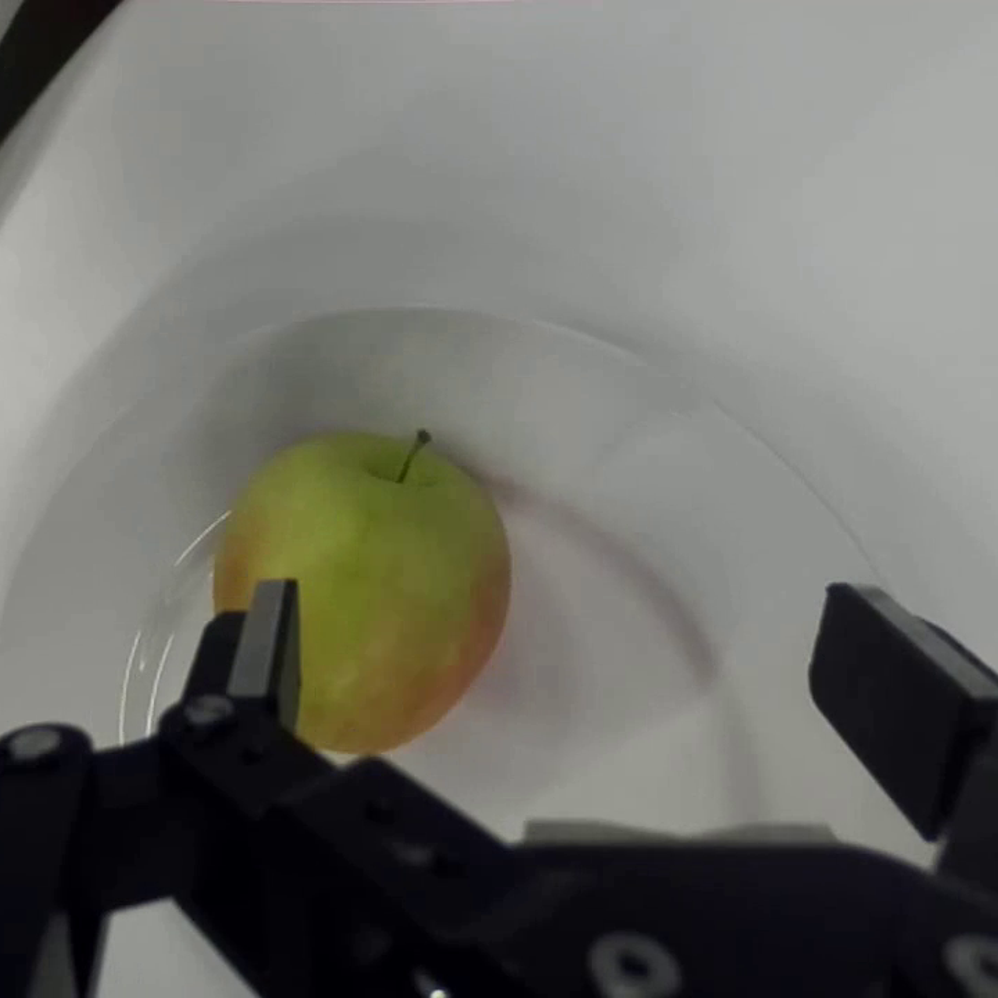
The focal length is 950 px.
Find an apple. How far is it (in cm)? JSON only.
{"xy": [365, 521], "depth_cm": 20.4}
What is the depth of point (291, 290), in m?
0.269
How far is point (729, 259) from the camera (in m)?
0.230
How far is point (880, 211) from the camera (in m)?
0.218
